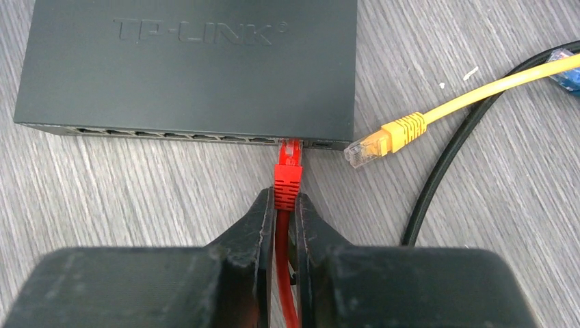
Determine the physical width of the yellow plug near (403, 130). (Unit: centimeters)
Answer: Roughly 1.2 cm.
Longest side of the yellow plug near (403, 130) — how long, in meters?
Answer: About 0.044 m, I think.
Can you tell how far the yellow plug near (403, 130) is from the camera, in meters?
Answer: Looks like 0.142 m.
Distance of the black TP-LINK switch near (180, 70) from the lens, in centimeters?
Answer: Looks like 13.8 cm.
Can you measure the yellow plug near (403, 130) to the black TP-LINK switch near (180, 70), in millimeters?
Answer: I'd say 110 mm.
